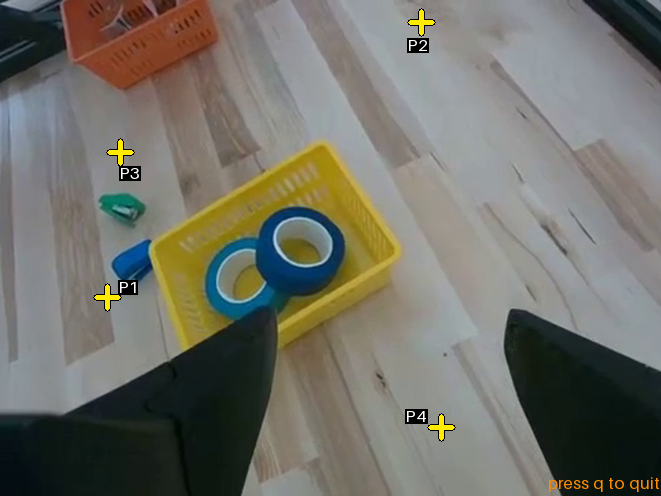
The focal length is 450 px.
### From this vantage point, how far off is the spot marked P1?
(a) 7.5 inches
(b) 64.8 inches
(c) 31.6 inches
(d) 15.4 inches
(d) 15.4 inches

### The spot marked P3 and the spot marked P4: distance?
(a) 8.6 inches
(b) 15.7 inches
(b) 15.7 inches

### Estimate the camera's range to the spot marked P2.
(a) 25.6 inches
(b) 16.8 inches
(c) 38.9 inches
(b) 16.8 inches

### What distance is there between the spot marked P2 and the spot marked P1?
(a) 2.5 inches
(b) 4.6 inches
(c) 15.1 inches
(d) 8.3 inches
(c) 15.1 inches

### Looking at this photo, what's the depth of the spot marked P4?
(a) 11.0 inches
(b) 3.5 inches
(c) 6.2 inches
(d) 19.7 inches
(a) 11.0 inches

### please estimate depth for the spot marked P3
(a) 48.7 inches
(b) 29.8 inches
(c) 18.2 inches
(c) 18.2 inches

